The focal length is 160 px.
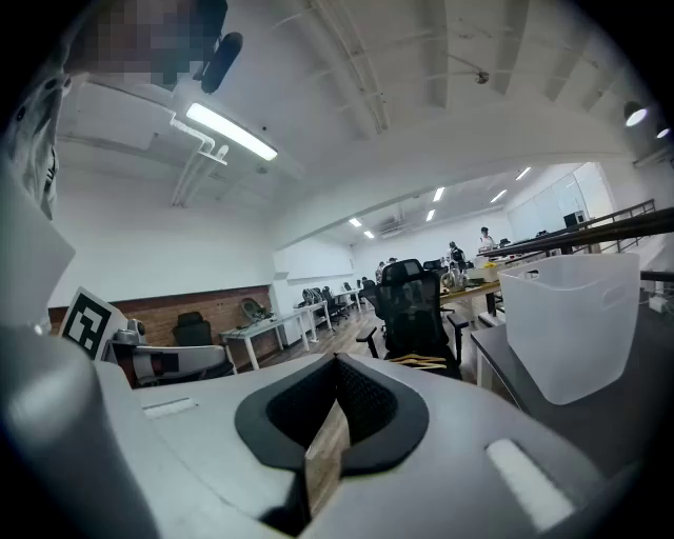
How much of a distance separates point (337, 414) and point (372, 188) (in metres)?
2.960

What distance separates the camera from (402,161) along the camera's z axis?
2140 millimetres

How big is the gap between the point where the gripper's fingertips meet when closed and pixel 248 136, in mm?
2209

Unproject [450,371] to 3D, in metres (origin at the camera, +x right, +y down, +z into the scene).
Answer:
(0.636, 0.551, 0.705)

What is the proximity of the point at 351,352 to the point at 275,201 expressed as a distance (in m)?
3.340

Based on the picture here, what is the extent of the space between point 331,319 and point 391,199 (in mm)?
3730

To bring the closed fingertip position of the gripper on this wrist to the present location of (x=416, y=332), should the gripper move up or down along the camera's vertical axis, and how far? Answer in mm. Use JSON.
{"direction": "down", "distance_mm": 402}

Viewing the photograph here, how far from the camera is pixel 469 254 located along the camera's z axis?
4.767 meters

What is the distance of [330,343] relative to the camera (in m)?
2.968

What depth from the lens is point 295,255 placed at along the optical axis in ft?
13.649

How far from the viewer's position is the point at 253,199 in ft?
9.578

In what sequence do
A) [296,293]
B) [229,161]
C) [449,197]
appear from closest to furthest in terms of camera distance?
[229,161]
[296,293]
[449,197]

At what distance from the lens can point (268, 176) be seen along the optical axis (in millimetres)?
2533

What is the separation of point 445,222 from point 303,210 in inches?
204.95

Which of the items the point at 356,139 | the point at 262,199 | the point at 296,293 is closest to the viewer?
the point at 356,139

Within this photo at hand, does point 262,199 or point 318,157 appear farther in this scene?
point 262,199

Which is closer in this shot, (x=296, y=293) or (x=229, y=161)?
(x=229, y=161)

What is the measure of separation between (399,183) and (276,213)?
8.222 feet

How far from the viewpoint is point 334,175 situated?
2.619m

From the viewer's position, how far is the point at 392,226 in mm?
5979

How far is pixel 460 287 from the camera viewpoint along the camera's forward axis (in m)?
1.267

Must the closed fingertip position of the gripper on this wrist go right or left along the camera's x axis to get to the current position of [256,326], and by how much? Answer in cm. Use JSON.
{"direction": "left", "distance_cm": 119.2}

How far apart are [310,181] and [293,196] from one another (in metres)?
0.461

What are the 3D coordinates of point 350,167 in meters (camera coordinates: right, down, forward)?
(0.222, -1.861, 2.492)

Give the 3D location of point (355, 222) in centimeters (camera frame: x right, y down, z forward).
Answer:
(56.0, -160.0, 483.3)

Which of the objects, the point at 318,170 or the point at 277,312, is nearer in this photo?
the point at 318,170

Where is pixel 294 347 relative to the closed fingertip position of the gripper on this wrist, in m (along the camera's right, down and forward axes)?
(-0.897, 1.503, 2.995)
